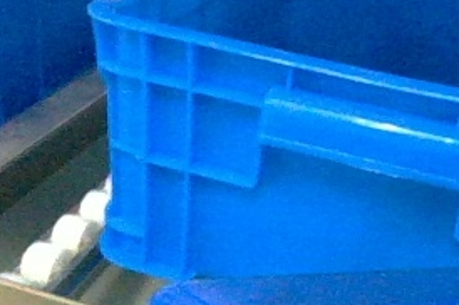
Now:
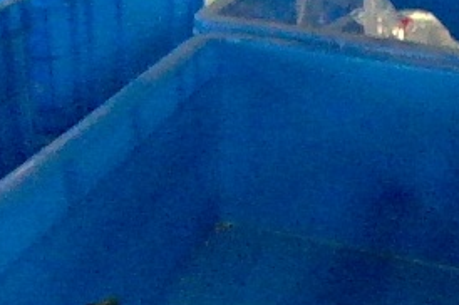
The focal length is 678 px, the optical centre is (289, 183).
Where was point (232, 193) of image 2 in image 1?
[298, 40]
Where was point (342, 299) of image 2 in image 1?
hidden
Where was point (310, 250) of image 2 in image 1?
hidden
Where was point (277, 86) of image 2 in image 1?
out of view
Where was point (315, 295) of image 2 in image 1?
hidden
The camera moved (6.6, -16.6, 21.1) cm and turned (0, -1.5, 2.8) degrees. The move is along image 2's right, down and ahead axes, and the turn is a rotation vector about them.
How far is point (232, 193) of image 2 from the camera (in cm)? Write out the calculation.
In image 1: (298, 40)
Lens distortion: small
Without the rotation = (298, 40) rotated by (0, 1.5, -2.8) degrees = (309, 39)
Parallax in y = 39 - 193 = -154 px
Pixels from centre = 39 - 183 = -144 px
Depth = (focal length · move down - pixels from centre · move ahead) / parallax = (678 · (-16.6) - (-144) · 21.1) / (-154) = (-11254.8 - (-3038.4)) / (-154) = -8216.4 / (-154) = 53.4 cm
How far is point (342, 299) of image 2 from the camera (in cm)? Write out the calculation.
In image 1: hidden, so can't triangulate
Estimated depth ≈ 47.5 cm
